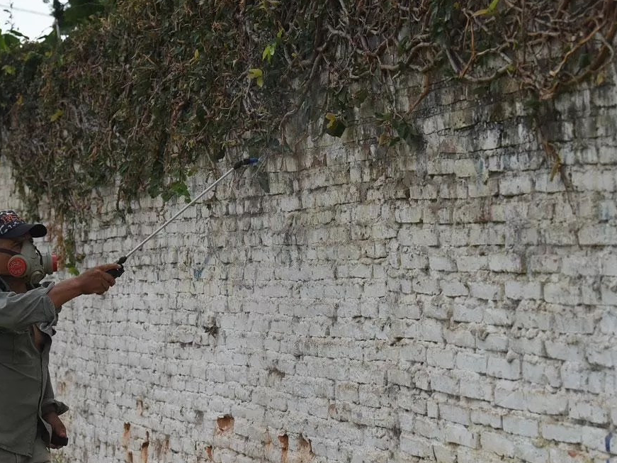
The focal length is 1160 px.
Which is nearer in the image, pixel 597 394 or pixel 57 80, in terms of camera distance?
pixel 597 394

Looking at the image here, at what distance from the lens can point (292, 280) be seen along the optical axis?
20.1ft

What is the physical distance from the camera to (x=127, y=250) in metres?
8.09

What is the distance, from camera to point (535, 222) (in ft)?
14.7

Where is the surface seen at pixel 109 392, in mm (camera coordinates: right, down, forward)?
(-1450, 1173, 8346)

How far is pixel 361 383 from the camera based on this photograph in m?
5.54

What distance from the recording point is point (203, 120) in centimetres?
692

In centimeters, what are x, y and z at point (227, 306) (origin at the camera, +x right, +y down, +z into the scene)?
(-48, 44, 677)

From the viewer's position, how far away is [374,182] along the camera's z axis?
18.0ft

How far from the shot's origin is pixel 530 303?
4.50m

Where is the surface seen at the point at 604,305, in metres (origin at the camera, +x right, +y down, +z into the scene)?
(1.04, 0.26, 4.16)

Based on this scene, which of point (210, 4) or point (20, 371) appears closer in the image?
point (20, 371)

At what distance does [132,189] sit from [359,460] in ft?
10.1

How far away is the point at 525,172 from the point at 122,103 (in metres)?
4.04

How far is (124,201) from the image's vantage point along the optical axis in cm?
813

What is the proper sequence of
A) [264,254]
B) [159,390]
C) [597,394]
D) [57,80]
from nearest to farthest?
[597,394] → [264,254] → [159,390] → [57,80]

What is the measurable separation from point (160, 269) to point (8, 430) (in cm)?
249

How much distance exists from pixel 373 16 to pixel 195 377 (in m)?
2.75

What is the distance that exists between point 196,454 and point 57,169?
9.95ft

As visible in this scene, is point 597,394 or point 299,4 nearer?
point 597,394

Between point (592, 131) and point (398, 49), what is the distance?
1.25m

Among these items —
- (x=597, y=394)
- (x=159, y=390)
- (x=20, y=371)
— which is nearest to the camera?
(x=597, y=394)

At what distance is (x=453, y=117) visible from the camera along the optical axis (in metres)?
4.94
